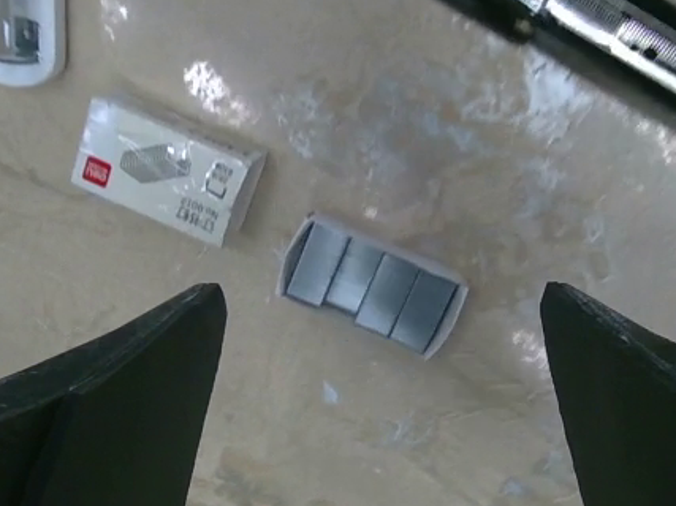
Please report the distance between the lens and the spot at pixel (x=303, y=421).
a: 4.0 in b: 14.1 in c: 9.3 in d: 6.1 in
c: 9.3 in
Please report the distance between the lens and the spot at pixel (x=143, y=321).
a: 4.7 in b: 7.9 in
a: 4.7 in
Please report the distance between the lens and the spot at pixel (x=3, y=119).
a: 17.9 in b: 36.5 in c: 8.7 in
c: 8.7 in
Please report the distance between the lens and the spot at pixel (x=24, y=410).
a: 6.7 in b: 3.1 in
b: 3.1 in
Please report the distance between the lens and the spot at pixel (x=448, y=468).
a: 9.1 in b: 13.5 in
a: 9.1 in
